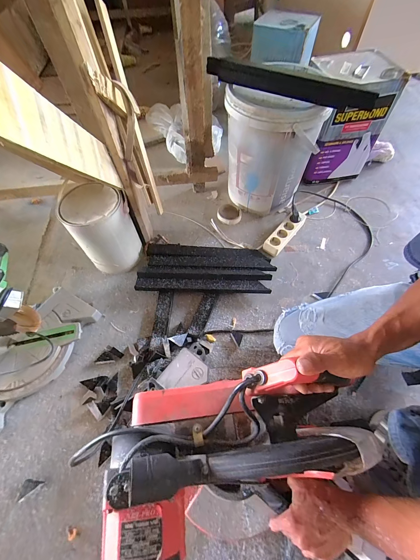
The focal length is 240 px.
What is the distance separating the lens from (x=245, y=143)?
2.291 ft

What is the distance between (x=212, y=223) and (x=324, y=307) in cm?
51.3

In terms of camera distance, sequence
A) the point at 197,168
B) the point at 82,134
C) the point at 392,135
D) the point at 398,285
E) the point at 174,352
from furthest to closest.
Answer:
the point at 392,135
the point at 197,168
the point at 174,352
the point at 398,285
the point at 82,134

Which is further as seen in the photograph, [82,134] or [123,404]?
[123,404]

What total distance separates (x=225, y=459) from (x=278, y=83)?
81.9cm

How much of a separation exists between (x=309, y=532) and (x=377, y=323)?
33.8 centimetres

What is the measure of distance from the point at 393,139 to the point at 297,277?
86.4 cm

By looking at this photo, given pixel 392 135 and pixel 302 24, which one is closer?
pixel 302 24

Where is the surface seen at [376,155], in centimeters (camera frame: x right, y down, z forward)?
(67.8, -50.9, 99.4)

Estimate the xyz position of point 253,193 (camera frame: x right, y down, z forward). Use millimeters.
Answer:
(152, -300, 845)

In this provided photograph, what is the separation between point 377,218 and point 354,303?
1.786 ft

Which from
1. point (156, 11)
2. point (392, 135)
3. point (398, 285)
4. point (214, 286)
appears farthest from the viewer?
point (156, 11)

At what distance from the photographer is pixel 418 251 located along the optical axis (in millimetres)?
332

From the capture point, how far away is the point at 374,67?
29.24 inches

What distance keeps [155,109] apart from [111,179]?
0.760 metres

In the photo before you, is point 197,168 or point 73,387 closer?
point 73,387

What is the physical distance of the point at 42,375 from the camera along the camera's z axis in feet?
2.032

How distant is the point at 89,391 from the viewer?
61.7 centimetres

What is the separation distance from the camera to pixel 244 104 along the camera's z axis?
636mm

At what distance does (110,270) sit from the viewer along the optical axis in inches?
31.08

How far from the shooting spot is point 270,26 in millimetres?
928

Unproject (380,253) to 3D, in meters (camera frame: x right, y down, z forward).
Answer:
(0.574, -0.089, 0.818)

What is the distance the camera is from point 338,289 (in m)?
0.756
